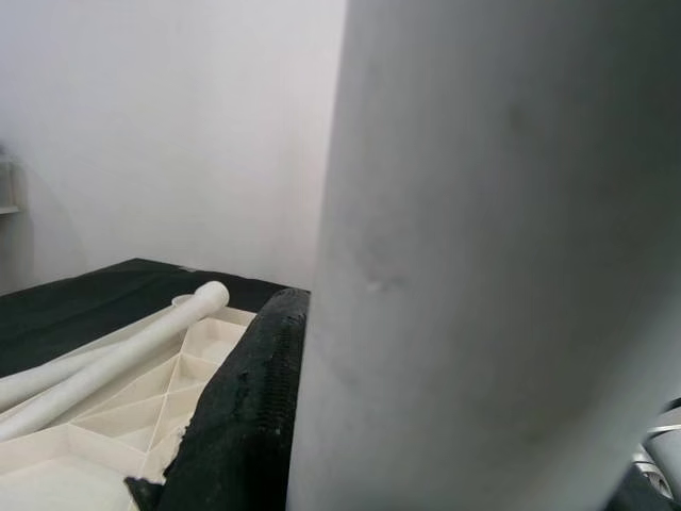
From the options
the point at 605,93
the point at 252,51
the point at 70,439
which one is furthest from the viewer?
the point at 252,51

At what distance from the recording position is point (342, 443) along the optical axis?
0.202 ft

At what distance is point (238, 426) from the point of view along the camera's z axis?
0.07 meters

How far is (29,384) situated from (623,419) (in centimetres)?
57.3

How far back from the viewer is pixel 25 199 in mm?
940

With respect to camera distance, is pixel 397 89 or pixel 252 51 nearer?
pixel 397 89

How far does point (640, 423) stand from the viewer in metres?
0.06

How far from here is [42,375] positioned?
0.49 meters

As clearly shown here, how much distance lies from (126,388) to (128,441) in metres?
0.09

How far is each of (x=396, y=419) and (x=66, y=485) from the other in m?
0.44

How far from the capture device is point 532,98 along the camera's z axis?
45 mm

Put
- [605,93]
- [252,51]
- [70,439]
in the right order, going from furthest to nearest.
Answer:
[252,51], [70,439], [605,93]

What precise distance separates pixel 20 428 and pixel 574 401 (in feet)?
1.73

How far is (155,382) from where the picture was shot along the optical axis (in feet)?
1.73

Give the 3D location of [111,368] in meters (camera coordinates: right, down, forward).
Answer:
(-0.287, 0.135, 0.546)

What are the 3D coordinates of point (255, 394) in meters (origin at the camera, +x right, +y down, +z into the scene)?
(-0.013, 0.021, 0.068)

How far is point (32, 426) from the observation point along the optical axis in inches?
17.14

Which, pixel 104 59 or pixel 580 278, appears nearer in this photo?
pixel 580 278

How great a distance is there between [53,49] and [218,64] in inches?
12.57

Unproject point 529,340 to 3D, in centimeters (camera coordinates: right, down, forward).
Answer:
(2.3, 0.9, 5.1)

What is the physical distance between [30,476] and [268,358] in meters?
0.45

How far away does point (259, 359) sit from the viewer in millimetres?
71

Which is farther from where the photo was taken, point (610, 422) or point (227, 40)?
point (227, 40)
